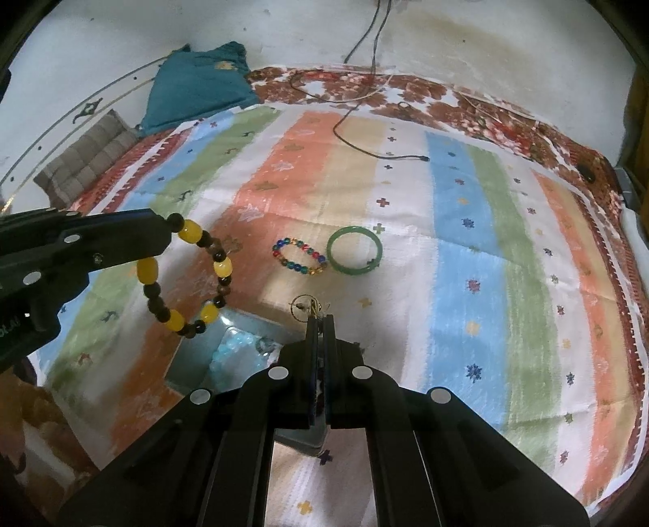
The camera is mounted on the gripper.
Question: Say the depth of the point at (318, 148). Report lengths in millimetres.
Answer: 464 mm

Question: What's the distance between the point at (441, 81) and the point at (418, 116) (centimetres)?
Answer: 29.7 cm

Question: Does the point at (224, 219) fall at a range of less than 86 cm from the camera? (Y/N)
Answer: Y

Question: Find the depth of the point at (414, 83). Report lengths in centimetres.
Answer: 65.8 cm

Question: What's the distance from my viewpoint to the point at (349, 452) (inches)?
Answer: 7.1 in

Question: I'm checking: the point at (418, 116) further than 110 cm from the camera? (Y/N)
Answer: N

